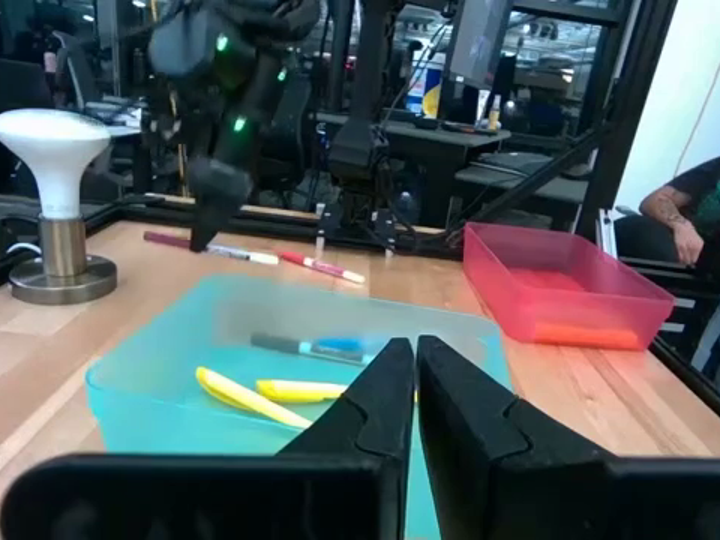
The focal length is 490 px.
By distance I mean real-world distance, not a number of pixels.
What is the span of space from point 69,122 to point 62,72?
2702 mm

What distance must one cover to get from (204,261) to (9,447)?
35.5cm

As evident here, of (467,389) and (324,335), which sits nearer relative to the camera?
(467,389)

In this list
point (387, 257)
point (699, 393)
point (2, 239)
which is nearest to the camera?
point (699, 393)

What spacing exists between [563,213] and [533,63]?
3202 millimetres

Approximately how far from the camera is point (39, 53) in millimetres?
3289

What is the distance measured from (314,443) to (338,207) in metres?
0.732

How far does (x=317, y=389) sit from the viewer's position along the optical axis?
0.392 meters

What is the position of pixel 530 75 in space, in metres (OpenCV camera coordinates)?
(1.260, -1.436, 3.561)

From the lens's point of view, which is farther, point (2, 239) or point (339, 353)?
point (2, 239)

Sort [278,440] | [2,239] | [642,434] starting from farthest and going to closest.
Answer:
[2,239], [642,434], [278,440]

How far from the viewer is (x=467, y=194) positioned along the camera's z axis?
120.1 centimetres

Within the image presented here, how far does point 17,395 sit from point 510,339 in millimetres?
458

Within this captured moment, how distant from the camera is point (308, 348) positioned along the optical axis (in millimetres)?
453

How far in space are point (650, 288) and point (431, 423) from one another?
1.870 ft

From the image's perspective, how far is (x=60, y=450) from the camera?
0.310 meters

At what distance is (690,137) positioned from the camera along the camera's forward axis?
2.763 meters

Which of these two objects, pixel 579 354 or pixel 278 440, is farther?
pixel 579 354

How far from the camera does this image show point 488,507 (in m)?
0.063

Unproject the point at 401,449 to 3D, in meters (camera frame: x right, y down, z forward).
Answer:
(0.005, 0.022, 0.060)

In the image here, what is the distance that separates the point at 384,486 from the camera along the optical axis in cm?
3.6

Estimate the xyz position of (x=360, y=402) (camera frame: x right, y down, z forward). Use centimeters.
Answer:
(0.0, 2.0, 7.2)

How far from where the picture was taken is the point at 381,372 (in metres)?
0.085
